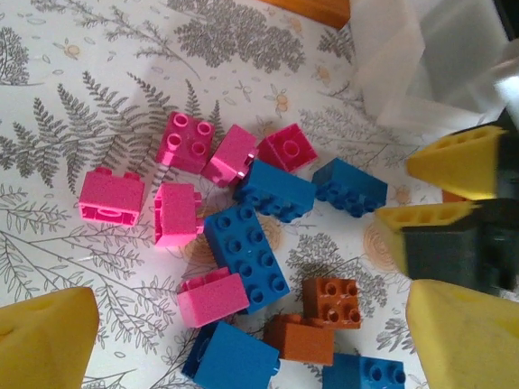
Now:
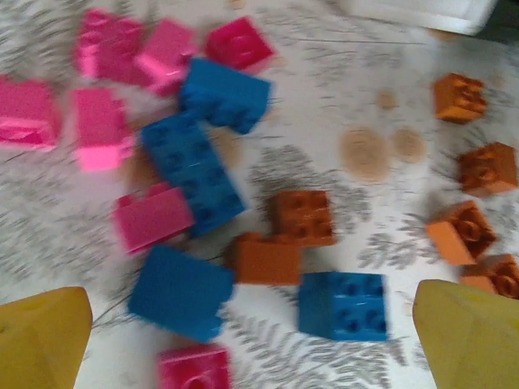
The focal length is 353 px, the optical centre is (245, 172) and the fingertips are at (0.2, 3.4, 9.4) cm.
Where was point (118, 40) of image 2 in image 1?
[196, 140]
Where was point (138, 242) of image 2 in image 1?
[205, 319]
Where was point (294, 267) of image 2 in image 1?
[328, 349]
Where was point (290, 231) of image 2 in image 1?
[324, 315]
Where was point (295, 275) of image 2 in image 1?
[329, 357]
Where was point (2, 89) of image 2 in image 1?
[106, 181]
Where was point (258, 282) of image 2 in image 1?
[298, 360]
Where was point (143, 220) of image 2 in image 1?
[210, 300]
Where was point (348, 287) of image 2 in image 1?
[374, 372]
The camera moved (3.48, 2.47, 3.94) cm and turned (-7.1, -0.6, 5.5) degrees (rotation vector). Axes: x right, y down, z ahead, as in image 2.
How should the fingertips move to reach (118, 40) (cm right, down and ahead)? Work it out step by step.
In image 1: (196, 140)
Lens distortion: small
Corrected for the turn = (196, 140) rotated by (7.1, 0.6, -5.5) degrees = (194, 100)
Disparity in x = 194 - 118 = 76 px
Pixels from centre = 194 - 245 = -51 px
Depth = (focal length · move right - pixels from centre · move ahead) / disparity = (353 · 3.48 - (-51) · 3.94) / 76 = (1228.44 - (-200.94)) / 76 = 1429.38 / 76 = 18.8 cm
Right of the camera = (x - centre x) · depth / focal length = (118 - 245) · 18.8 / 353 = -6.8 cm
Down from the camera = (y - centre y) · depth / focal length = (40 - 172) · 18.8 / 353 = -7.0 cm
Offset = (right, down, depth) - fingertips = (-6.8, -7.0, 18.8) - (0.2, 3.4, 9.4) = (-7.0, -10.4, 9.4) cm
Between the fingers? no
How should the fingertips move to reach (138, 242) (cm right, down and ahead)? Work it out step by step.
In image 1: (205, 319)
Lens distortion: small
Corrected for the turn = (205, 319) rotated by (7.1, 0.6, -5.5) degrees = (222, 273)
Disparity in x = 222 - 138 = 84 px
Pixels from centre = 222 - 245 = -23 px
Depth = (focal length · move right - pixels from centre · move ahead) / disparity = (353 · 3.48 - (-23) · 3.94) / 84 = (1228.44 - (-90.62)) / 84 = 1319.06 / 84 = 15.7 cm
Right of the camera = (x - centre x) · depth / focal length = (138 - 245) · 15.7 / 353 = -4.8 cm
Down from the camera = (y - centre y) · depth / focal length = (242 - 172) · 15.7 / 353 = 3.1 cm
Offset = (right, down, depth) - fingertips = (-4.8, 3.1, 15.7) - (0.2, 3.4, 9.4) = (-5.0, -0.3, 6.3) cm
Between the fingers? no
